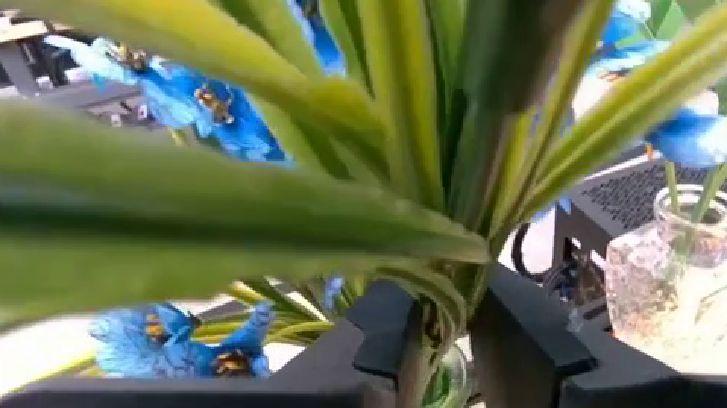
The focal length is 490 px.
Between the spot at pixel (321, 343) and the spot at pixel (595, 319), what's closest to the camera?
The spot at pixel (321, 343).
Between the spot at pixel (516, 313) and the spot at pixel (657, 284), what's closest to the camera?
The spot at pixel (516, 313).
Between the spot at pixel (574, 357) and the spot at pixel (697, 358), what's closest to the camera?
The spot at pixel (574, 357).
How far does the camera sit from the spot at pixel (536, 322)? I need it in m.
About 0.070 m from the camera.
